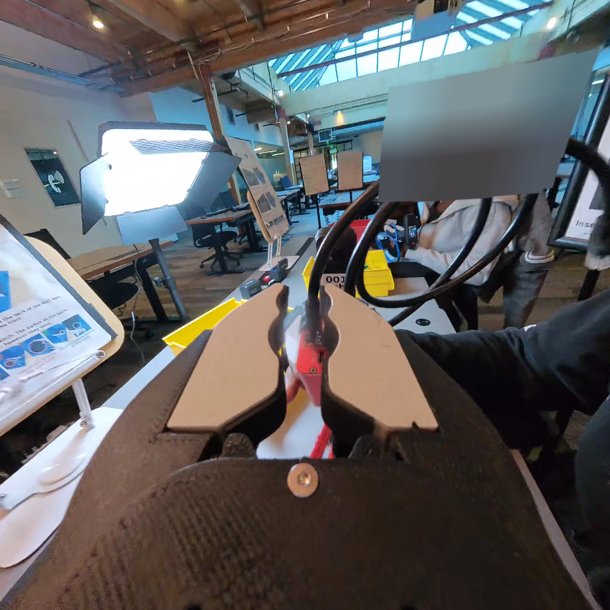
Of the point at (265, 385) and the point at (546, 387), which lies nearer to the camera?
The point at (265, 385).
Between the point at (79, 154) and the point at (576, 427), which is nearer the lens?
The point at (576, 427).
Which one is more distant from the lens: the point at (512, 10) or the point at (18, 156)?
The point at (512, 10).
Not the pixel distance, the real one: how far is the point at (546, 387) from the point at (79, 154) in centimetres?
622 cm.
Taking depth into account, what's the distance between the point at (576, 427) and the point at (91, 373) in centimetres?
285 cm.
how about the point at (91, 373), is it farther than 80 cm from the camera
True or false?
True.
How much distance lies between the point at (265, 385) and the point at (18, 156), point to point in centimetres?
564 cm.
